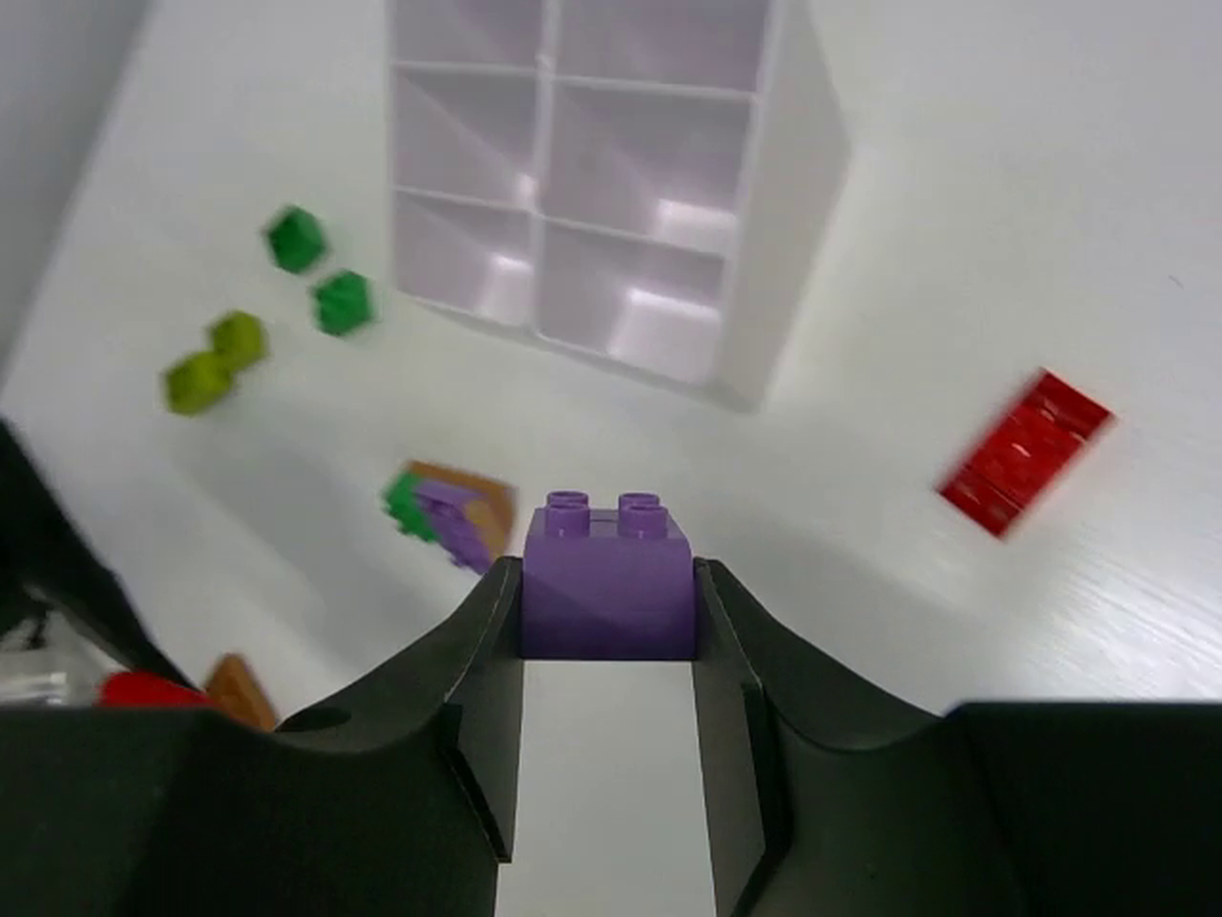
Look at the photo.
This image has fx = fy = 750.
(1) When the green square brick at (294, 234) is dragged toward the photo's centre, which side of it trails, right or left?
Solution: left
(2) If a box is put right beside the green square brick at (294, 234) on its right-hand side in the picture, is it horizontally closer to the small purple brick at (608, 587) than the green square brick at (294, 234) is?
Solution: yes
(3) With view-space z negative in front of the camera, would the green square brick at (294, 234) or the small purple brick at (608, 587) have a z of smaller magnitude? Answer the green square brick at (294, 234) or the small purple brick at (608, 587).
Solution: the small purple brick
